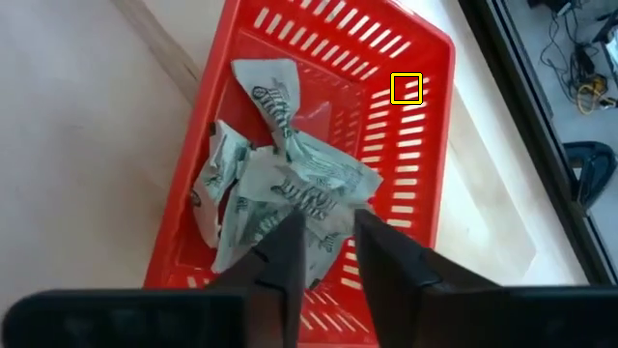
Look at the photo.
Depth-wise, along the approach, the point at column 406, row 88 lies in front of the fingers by 0.088 m.
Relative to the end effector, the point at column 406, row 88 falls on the right.
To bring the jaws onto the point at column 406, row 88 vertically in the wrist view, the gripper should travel 0.037 m up.
